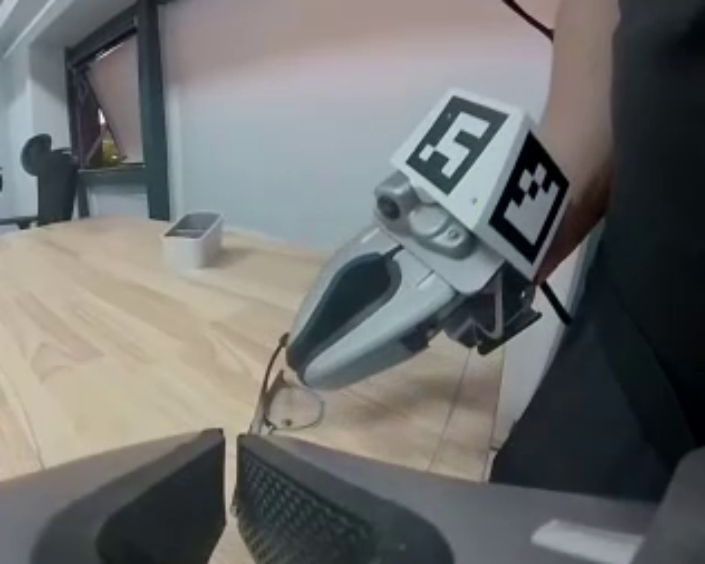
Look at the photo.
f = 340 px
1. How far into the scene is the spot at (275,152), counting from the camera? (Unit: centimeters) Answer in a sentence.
The depth of the spot at (275,152) is 123.0 cm.
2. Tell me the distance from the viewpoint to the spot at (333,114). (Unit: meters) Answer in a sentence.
From the viewpoint of this photo, the spot at (333,114) is 1.108 m away.
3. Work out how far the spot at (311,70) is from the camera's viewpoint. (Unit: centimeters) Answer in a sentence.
Along the camera's viewing axis, the spot at (311,70) is 108.0 cm out.
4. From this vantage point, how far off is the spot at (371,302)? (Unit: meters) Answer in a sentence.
Relative to the camera, the spot at (371,302) sits at a depth of 0.249 m.
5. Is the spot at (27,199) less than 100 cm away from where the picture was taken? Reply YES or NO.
NO
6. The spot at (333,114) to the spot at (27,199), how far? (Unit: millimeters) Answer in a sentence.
The estimated distance from the spot at (27,199) to the spot at (333,114) is 2440 mm.
